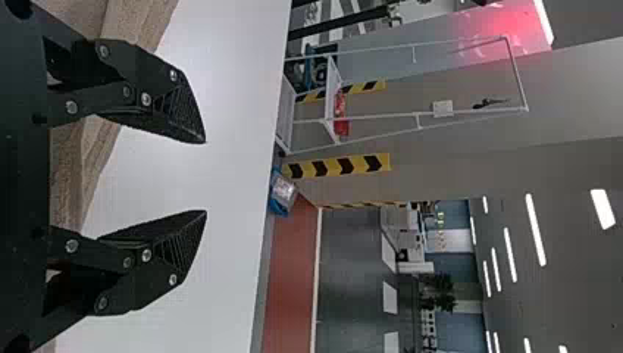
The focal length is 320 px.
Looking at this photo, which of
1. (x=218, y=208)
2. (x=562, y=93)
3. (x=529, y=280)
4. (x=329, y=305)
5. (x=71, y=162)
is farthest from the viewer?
(x=529, y=280)

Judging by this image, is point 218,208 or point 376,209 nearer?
point 218,208

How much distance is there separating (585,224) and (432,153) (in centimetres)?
302.2

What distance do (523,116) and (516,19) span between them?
2.704 ft

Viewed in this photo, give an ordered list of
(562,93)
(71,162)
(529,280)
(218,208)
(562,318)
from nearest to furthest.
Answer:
1. (71,162)
2. (218,208)
3. (562,93)
4. (562,318)
5. (529,280)

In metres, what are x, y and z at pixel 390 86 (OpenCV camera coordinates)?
(0.543, -0.655, 2.344)

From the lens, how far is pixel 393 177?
2.270 metres

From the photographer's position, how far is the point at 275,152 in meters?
2.328

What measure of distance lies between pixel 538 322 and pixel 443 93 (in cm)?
595.2

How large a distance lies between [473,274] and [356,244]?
1148.6 cm

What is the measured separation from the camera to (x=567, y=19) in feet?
12.118

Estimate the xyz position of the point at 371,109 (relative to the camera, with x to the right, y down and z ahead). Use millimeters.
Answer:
(396, -475, 2313)

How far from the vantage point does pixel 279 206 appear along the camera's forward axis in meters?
2.158

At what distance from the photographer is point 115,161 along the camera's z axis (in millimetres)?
273

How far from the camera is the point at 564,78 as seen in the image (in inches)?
74.71

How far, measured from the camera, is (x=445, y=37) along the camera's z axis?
2363 mm

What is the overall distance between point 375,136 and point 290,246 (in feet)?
3.655

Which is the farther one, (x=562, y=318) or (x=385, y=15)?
(x=562, y=318)

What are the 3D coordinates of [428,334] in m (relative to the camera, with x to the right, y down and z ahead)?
(4.699, 6.690, 13.299)

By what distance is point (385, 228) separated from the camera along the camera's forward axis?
6.799 metres

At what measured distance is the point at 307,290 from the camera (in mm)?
2771

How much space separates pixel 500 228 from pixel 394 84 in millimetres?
7851

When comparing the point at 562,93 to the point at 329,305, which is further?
the point at 329,305
